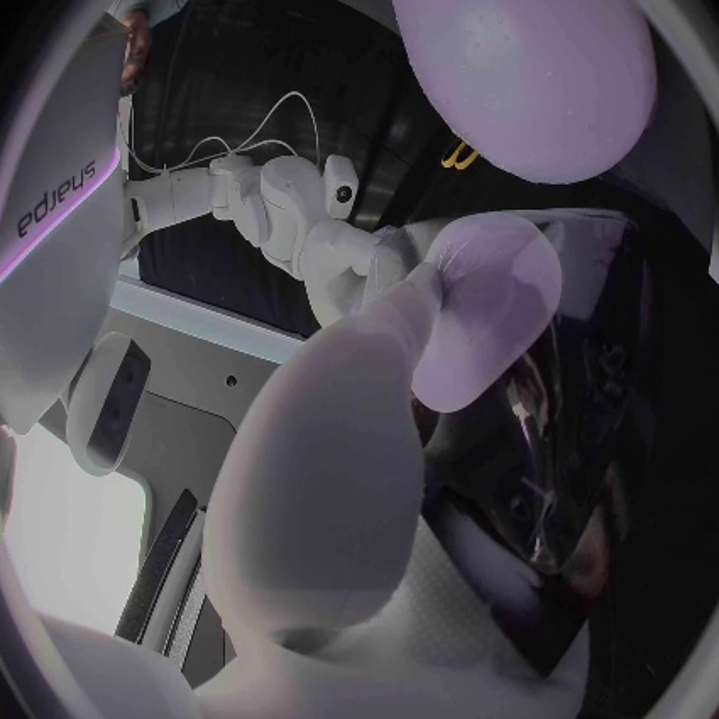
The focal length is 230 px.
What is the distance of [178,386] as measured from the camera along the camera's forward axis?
1.230m

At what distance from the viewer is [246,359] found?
4.989ft

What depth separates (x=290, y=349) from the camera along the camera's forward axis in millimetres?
1687

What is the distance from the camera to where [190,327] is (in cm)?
140.7

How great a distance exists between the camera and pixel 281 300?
5.146 feet

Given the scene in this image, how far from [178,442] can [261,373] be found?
66.9cm

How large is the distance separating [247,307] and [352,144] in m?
1.141

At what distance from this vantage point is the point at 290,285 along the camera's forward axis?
58.44 inches

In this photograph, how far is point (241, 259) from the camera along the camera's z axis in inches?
52.29

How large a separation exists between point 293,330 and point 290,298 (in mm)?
254

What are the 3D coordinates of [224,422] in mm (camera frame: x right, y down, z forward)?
(-861, 307, 1297)

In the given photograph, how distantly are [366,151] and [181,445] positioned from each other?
5.335ft

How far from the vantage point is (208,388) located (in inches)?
52.26

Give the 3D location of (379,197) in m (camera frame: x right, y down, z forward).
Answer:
(0.096, -0.689, 1.101)

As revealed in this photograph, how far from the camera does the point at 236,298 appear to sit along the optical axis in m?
1.516

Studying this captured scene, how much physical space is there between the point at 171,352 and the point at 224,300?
1.572ft

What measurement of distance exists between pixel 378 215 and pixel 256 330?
108.1 cm

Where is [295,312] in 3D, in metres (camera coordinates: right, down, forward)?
(-0.473, -0.279, 1.644)
